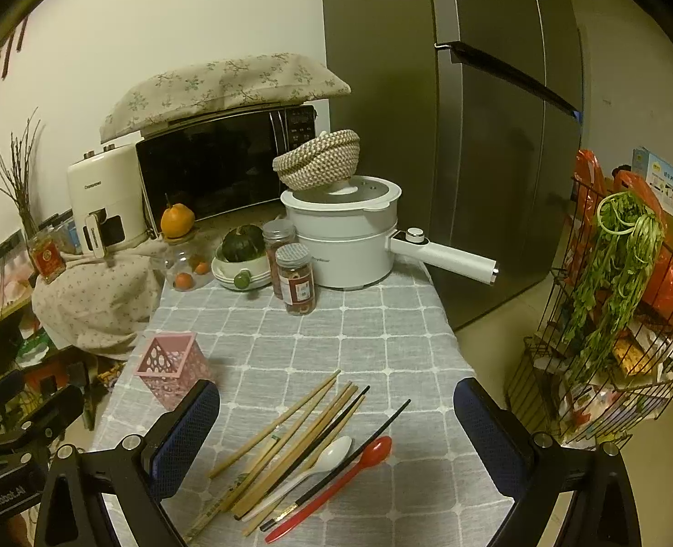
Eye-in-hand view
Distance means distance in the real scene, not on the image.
**What is the direct line distance between pixel <442, 208> and pixel <182, 241>?**
57.9 cm

**In terms of depth, which comes first from the camera: pixel <212, 506> or pixel <442, 208>?**
pixel <212, 506>

**At what distance from the camera does pixel <196, 217> appear?**
63.1 cm

**Tell me how far into the scene pixel <292, 483> sits, measured from the camera.**
24.1 cm

